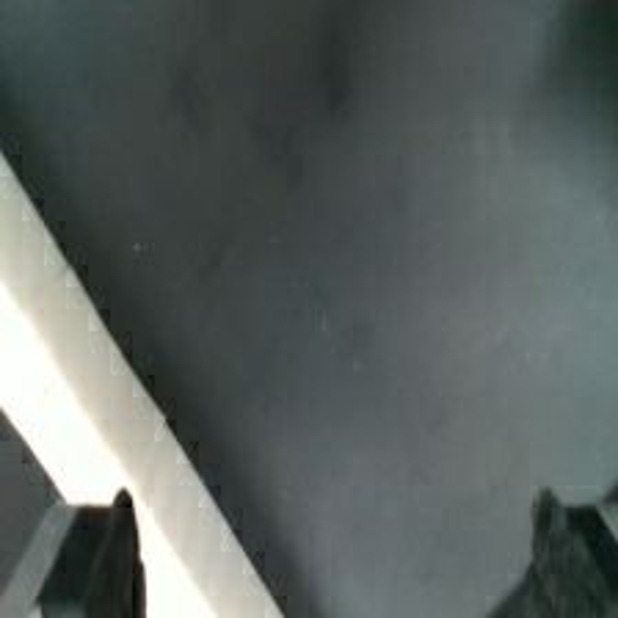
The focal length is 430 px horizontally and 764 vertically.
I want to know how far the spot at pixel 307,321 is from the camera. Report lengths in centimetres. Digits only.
17.3
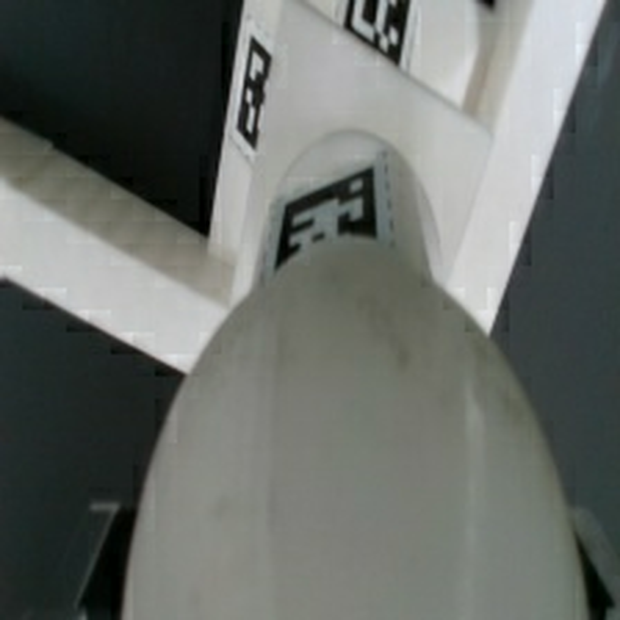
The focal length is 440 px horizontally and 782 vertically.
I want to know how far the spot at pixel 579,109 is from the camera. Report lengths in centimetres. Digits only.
17.1
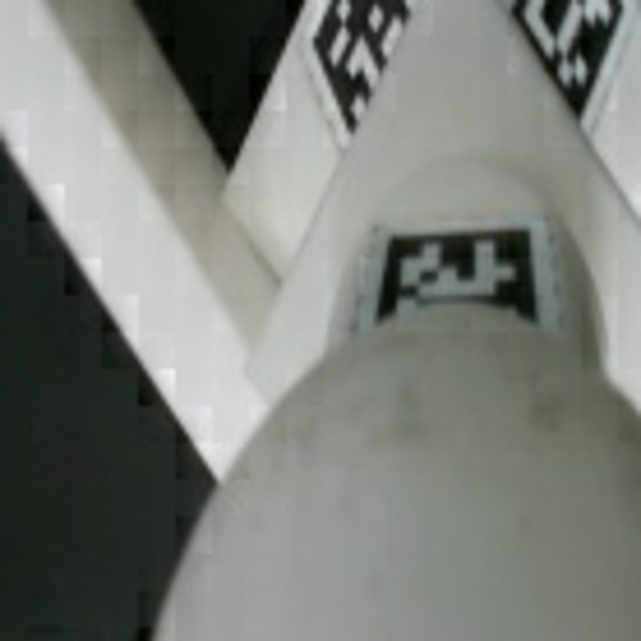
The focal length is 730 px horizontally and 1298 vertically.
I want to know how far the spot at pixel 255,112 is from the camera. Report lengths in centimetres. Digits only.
18.4
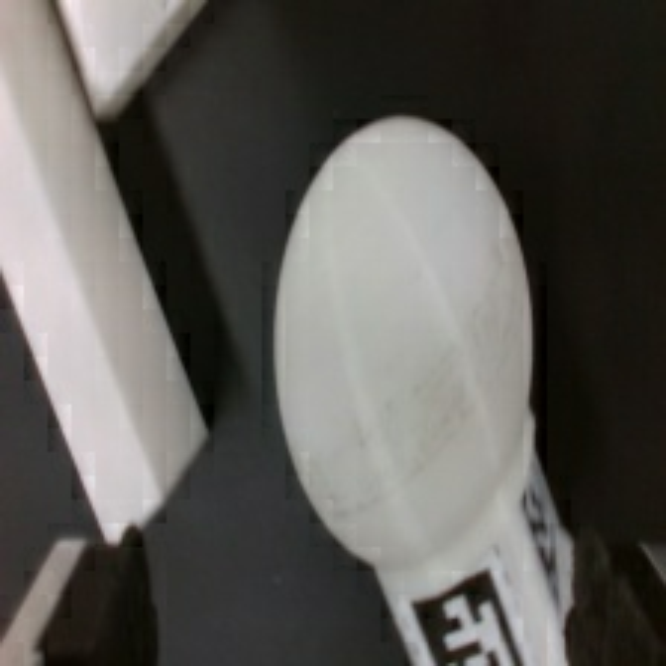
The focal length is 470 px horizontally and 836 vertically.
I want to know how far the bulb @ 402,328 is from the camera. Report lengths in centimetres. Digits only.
8.6
